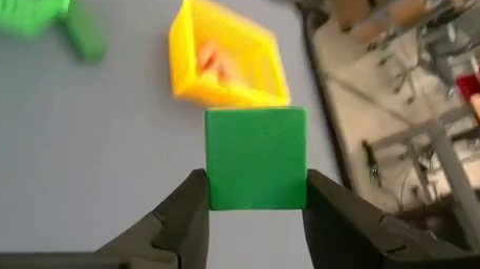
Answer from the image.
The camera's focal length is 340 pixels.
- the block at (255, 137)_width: 2.8 cm
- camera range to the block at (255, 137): 9.7 cm
